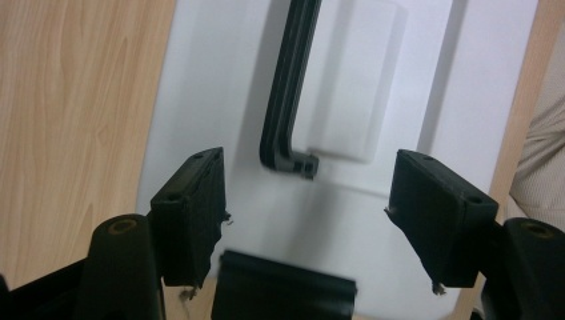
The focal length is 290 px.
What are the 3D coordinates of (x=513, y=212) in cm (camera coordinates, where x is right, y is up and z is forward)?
(26.1, -5.9, 32.4)

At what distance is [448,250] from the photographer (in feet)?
0.243

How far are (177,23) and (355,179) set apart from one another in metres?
0.121

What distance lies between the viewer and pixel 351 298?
0.457 ft

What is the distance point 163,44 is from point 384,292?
295 mm

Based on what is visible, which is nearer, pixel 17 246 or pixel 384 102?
pixel 384 102

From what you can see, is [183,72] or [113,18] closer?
[183,72]

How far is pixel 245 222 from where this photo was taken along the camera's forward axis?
0.151m

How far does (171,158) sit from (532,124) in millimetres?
381

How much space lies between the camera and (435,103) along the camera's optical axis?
6.10 inches

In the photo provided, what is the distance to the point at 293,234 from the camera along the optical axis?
0.490ft

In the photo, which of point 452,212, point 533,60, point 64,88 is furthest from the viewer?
point 64,88

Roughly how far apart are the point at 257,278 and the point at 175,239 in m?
0.080

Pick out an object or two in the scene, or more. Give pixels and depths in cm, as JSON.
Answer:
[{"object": "handle", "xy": [289, 86], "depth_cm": 13.2}]

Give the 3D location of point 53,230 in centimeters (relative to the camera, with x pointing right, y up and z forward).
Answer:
(-24.7, -7.5, 31.0)

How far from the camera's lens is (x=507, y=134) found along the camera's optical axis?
0.908 feet

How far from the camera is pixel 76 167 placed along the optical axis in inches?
12.02

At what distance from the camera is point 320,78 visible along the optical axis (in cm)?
15.0
